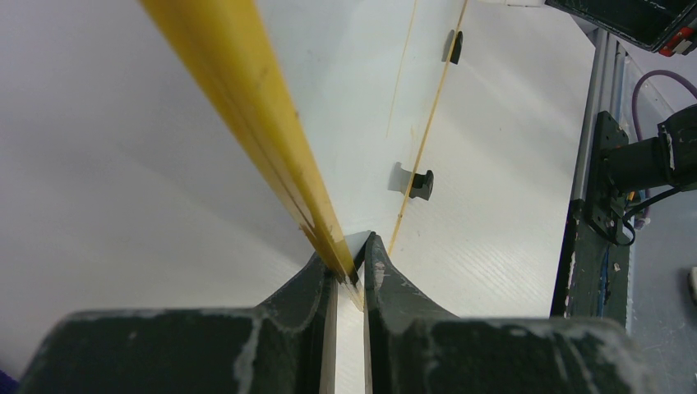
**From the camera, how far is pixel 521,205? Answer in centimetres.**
37.9 cm

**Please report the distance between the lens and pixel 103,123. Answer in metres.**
0.199 m

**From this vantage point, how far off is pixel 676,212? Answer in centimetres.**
59.2 cm

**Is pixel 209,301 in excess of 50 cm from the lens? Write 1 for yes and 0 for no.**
0

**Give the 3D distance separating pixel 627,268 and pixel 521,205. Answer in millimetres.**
211 mm

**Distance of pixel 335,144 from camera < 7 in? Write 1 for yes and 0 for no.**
0

